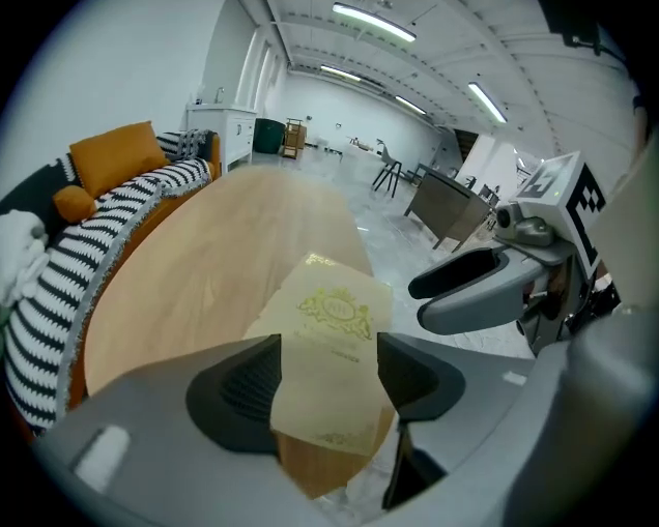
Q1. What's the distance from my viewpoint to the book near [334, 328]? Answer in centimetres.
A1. 17.4cm

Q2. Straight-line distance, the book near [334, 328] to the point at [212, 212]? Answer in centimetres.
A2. 37.8cm

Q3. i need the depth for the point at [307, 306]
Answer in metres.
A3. 0.184m

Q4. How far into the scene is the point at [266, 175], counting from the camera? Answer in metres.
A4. 0.564m

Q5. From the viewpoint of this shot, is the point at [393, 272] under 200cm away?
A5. Yes

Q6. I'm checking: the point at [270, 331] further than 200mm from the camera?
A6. No

